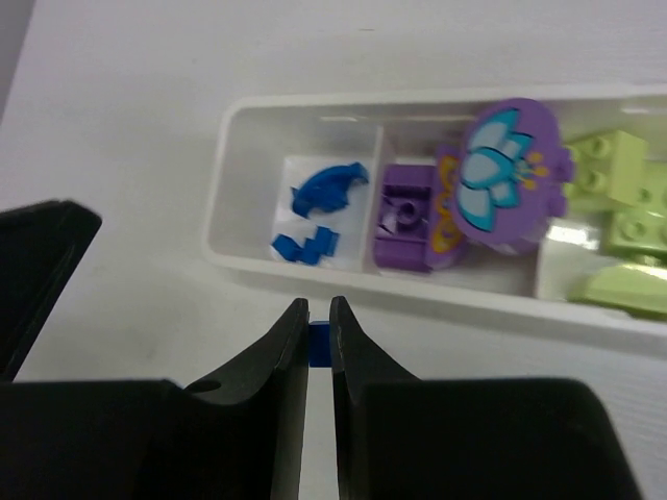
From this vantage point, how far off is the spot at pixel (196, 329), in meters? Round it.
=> 0.30 m
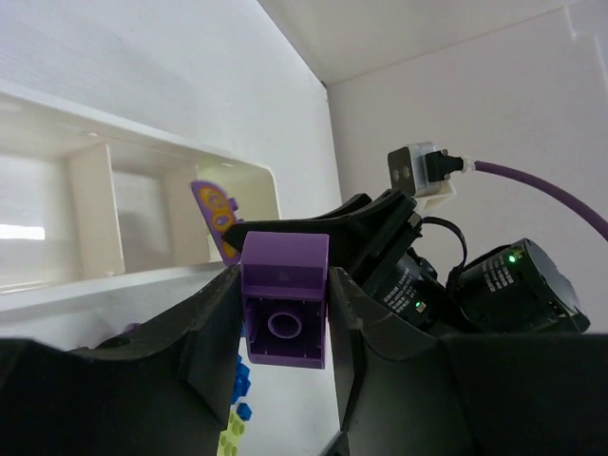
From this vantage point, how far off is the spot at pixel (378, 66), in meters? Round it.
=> 0.86 m
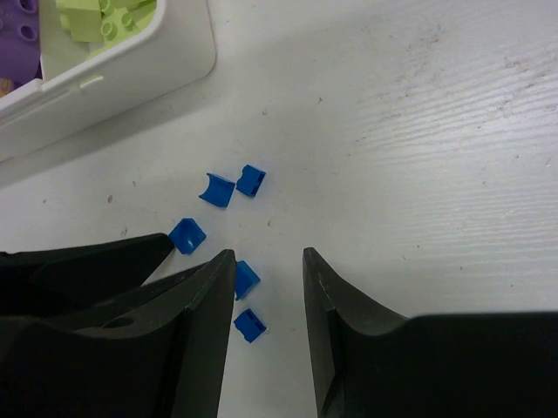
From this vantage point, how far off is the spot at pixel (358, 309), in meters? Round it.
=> 0.08 m
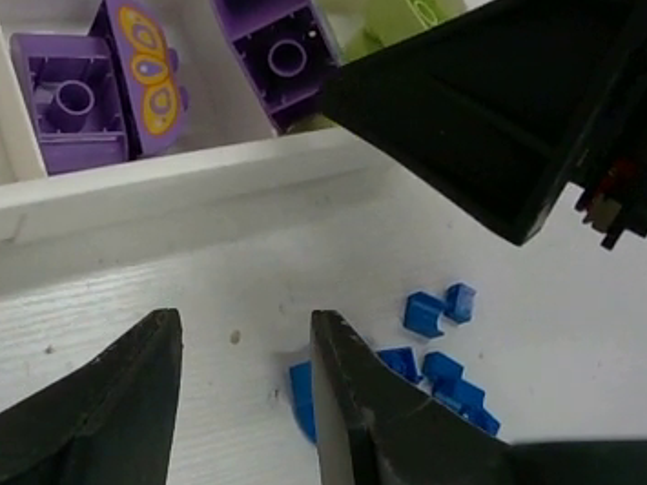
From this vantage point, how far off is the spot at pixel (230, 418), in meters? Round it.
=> 0.27 m
